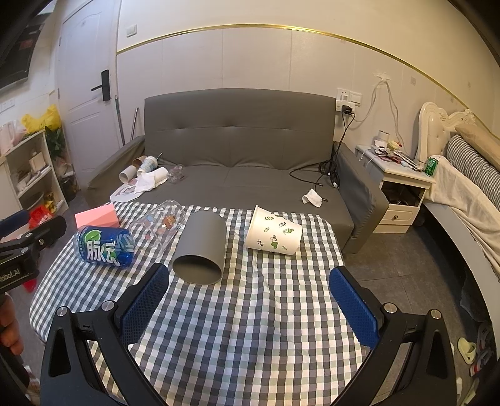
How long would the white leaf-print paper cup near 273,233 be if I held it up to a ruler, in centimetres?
8.2 cm

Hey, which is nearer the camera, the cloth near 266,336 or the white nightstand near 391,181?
the cloth

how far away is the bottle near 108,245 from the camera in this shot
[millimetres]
236 mm

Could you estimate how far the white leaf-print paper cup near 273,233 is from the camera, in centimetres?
28.7 cm

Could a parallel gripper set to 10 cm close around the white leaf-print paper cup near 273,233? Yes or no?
yes

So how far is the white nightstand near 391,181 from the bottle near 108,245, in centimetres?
117.6 cm

